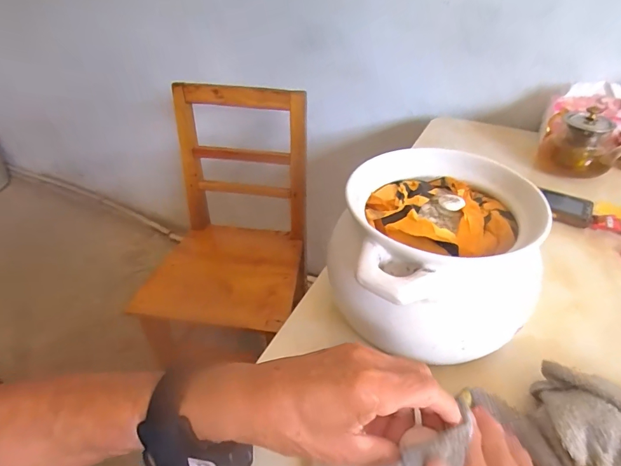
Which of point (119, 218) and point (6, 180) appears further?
point (6, 180)

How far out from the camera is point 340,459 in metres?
0.251

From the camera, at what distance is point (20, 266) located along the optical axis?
5.286 feet

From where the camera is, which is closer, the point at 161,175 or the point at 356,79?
the point at 356,79

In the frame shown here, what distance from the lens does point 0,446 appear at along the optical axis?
0.836 feet

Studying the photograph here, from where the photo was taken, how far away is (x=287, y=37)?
955 mm

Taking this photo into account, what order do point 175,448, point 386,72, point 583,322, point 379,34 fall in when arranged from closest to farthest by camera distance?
point 175,448 → point 583,322 → point 379,34 → point 386,72

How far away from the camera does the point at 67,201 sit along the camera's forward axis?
71.45 inches

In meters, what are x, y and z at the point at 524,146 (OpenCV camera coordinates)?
(0.435, -0.175, 0.777)

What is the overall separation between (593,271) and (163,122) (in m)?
1.298

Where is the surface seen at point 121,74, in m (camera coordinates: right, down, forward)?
(-0.590, -0.496, 1.255)

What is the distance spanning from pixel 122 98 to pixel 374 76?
85.0cm

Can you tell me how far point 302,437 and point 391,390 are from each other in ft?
0.208

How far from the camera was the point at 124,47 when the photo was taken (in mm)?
1134

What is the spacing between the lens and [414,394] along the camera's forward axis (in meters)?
0.248

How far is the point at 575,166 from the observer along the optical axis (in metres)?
0.613

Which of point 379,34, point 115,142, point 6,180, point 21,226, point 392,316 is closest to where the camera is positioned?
point 392,316

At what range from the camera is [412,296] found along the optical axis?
28.8 centimetres

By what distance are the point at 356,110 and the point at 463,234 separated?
3.392ft

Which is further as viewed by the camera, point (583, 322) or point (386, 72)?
point (386, 72)

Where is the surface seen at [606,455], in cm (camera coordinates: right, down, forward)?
(21.0, 15.8, 26.3)

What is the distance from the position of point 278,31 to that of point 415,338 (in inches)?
33.04

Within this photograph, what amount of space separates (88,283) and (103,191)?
18.96 inches
